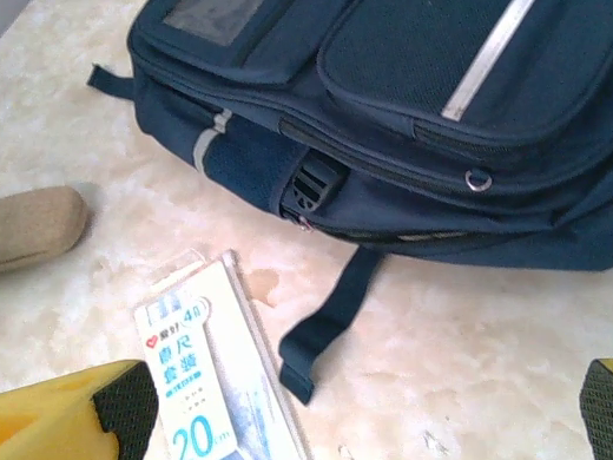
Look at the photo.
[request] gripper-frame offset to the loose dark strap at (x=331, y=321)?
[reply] 2.3 cm to the left, then 12.7 cm down, then 17.3 cm forward
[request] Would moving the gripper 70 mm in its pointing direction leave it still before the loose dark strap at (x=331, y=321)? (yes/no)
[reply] yes
